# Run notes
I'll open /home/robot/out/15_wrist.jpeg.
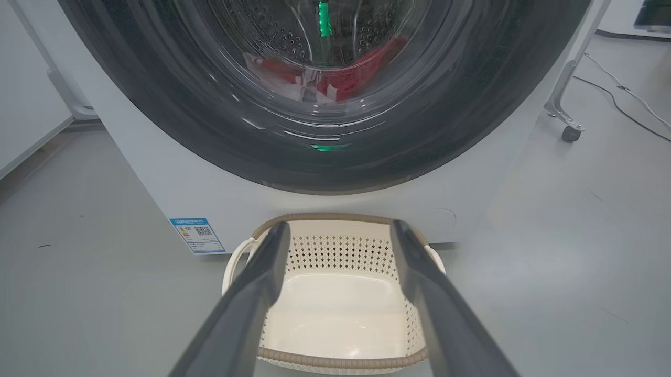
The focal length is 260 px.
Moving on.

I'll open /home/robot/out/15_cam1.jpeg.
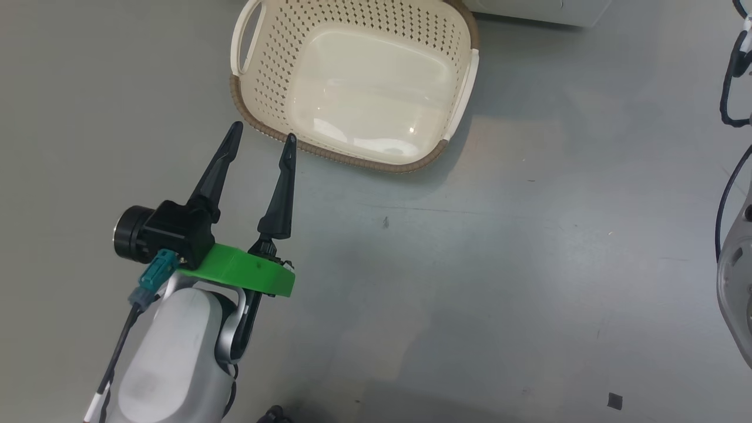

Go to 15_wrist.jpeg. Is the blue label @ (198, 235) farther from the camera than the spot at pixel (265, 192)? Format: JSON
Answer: {"result": true}
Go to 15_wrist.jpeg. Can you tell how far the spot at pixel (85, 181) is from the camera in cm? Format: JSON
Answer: {"result_cm": 61.1}
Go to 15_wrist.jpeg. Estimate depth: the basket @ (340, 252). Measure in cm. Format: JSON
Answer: {"result_cm": 45.0}
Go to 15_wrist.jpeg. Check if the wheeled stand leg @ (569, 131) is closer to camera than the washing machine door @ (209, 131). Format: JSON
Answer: {"result": false}
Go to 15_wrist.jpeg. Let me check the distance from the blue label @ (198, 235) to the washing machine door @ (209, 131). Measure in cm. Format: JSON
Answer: {"result_cm": 24.7}
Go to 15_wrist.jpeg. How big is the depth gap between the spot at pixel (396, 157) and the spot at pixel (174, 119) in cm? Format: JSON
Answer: {"result_cm": 5.9}
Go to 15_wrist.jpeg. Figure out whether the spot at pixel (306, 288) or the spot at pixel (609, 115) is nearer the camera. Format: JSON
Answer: {"result": "spot at pixel (306, 288)"}
